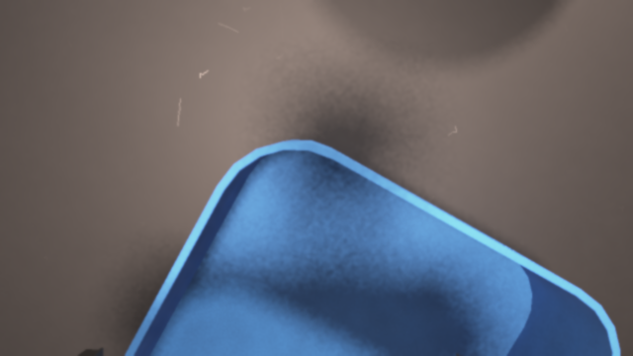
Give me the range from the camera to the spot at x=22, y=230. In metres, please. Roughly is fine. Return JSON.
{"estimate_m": 0.19}

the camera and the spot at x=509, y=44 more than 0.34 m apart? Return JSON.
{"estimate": false}

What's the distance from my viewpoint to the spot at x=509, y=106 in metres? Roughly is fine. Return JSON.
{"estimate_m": 0.19}

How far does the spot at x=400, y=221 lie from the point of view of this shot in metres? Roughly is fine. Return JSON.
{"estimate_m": 0.19}

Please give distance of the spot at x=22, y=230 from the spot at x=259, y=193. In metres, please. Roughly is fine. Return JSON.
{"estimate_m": 0.10}

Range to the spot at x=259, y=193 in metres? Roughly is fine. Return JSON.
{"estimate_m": 0.19}

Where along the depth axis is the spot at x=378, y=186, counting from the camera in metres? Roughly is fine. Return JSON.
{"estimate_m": 0.19}

